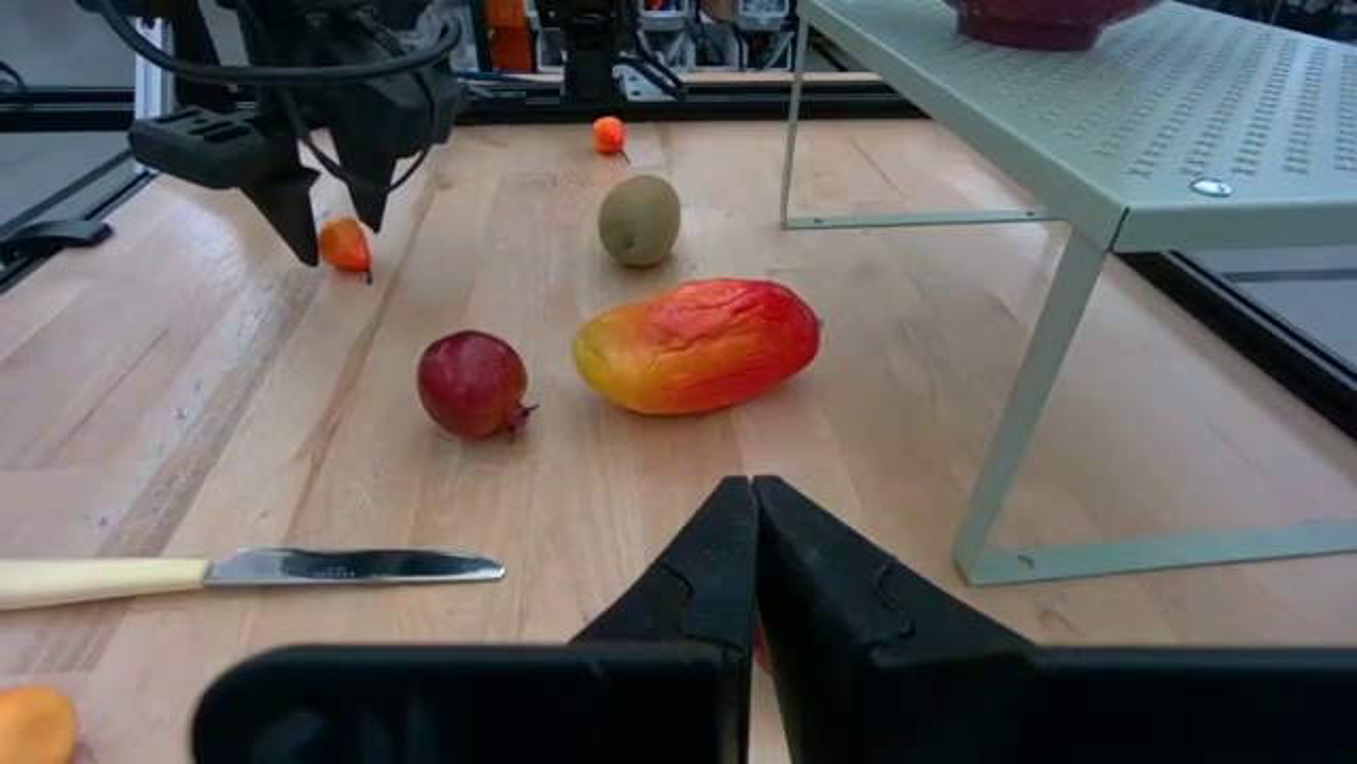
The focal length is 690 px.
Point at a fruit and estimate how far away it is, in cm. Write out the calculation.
Position in the image: (690, 351)
Edge pixels: (589, 384), (811, 310)
Span in pixels = √((811 - 589)² + (384 - 310)²) = 234 px
Actual span ≈ 11.5 cm
Depth = focal length × actual span / span in pixels = 690 × 11.5 / 234 = 33.9 cm
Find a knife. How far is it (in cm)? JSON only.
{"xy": [39, 582], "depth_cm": 24.5}
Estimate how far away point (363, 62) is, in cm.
34.8
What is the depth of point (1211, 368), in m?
0.382
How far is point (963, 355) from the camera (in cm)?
38.5
